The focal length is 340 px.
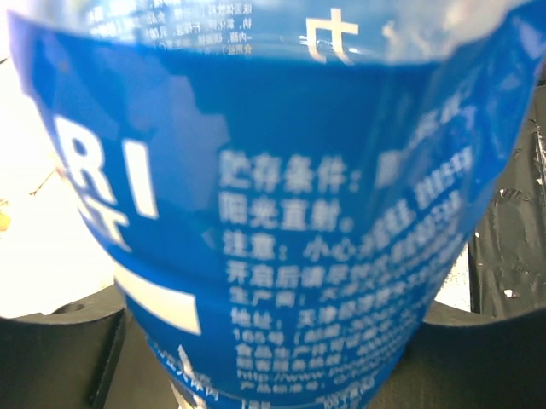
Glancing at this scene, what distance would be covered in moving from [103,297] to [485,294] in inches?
11.68

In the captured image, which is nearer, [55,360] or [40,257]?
[55,360]

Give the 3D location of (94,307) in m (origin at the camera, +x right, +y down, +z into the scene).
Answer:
(-0.038, 0.022, 0.072)

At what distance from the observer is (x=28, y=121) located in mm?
412

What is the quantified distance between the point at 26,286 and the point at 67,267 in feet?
0.145

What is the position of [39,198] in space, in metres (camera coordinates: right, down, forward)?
(-0.248, -0.009, 0.362)

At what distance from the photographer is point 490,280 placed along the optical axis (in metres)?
0.277

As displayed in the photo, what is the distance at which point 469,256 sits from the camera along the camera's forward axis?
0.286m

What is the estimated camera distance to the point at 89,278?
1.046 ft

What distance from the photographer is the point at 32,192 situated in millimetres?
363

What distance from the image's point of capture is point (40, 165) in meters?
0.358

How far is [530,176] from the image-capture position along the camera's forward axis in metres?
0.307

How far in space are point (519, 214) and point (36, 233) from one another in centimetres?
47.0

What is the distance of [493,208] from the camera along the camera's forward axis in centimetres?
30.1

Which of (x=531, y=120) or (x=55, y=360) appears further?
(x=531, y=120)

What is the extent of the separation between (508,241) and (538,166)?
0.084m

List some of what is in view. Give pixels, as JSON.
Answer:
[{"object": "label", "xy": [281, 213]}]

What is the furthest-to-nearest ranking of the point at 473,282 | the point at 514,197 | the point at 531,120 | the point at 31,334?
the point at 531,120, the point at 514,197, the point at 473,282, the point at 31,334
